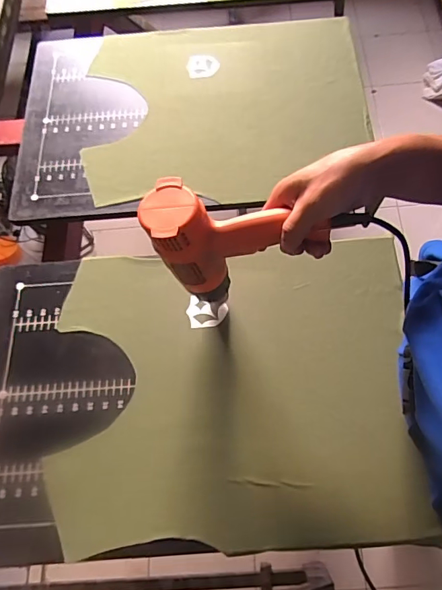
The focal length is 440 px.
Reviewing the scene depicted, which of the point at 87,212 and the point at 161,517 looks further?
the point at 87,212

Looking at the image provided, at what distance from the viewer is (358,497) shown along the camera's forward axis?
50.6cm

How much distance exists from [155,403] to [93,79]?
578mm

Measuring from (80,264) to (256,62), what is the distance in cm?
47.1

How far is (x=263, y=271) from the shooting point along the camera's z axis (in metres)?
0.621

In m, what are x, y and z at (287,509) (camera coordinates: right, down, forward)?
(0.083, 0.257, 0.512)

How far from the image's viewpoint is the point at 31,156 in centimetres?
76.3

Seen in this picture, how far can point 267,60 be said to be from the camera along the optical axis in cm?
77.6

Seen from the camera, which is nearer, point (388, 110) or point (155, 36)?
point (155, 36)

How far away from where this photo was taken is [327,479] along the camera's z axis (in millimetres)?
521

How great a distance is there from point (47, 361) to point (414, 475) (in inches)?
19.44

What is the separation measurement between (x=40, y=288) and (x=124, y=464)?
285 mm

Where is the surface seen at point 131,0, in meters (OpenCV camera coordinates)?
(-0.168, -0.576, 0.883)

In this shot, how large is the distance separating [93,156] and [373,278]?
0.489 meters

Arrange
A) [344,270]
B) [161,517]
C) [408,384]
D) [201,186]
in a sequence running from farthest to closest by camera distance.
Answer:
[201,186], [344,270], [161,517], [408,384]

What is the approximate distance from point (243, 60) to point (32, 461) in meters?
0.723

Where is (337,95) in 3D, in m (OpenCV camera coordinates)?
(0.205, -0.343, 0.737)

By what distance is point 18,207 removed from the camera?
72.4 centimetres

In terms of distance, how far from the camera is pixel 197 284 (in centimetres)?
51.0

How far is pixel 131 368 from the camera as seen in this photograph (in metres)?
0.604

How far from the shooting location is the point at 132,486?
1.784 feet

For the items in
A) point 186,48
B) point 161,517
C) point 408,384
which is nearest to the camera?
point 408,384

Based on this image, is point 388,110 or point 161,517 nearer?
point 161,517
